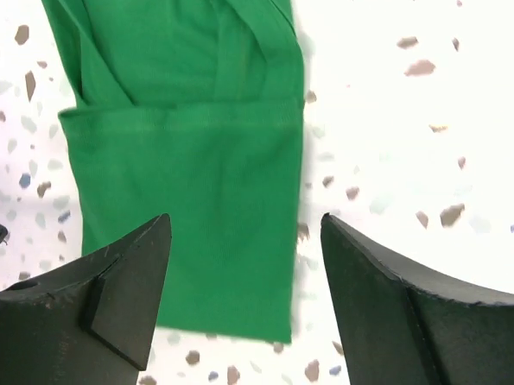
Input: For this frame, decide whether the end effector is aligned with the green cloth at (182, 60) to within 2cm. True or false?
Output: false
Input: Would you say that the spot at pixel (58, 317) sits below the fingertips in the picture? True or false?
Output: true
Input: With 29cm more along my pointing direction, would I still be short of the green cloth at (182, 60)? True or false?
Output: false
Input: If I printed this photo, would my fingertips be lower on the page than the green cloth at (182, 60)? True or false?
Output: true
